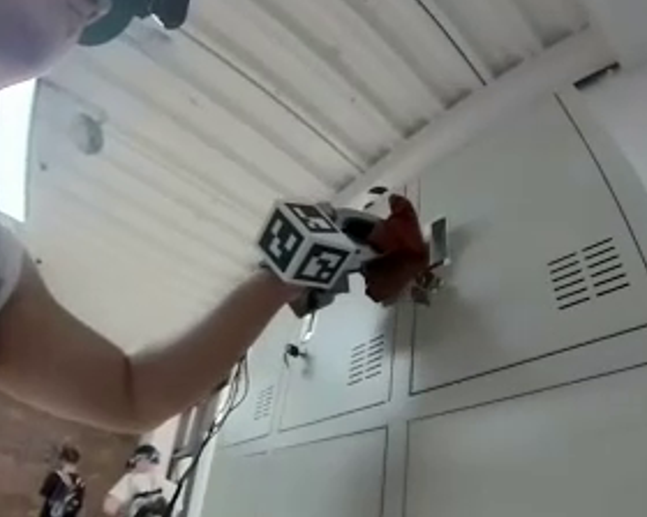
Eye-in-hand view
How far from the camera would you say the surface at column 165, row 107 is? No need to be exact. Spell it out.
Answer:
Six feet.
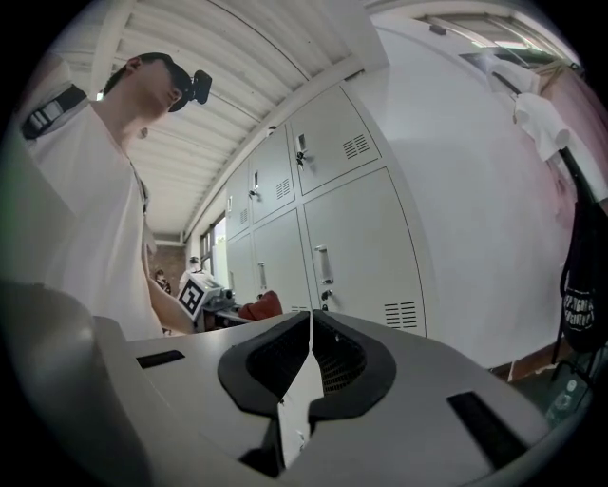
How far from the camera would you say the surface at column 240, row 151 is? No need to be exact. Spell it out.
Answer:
Five feet.
